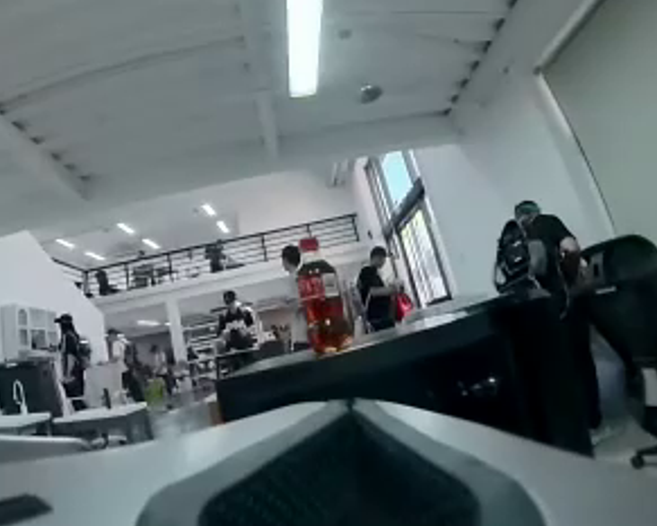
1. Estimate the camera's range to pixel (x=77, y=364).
About 12.5 feet.
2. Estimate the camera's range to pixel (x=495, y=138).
About 8.8 feet.
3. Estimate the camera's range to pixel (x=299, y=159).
About 10.0 feet.
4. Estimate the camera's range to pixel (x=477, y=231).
About 10.8 feet.
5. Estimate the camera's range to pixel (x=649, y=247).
About 2.6 feet.
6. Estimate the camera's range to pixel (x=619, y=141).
About 5.5 feet.
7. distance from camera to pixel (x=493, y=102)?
8.4 feet.
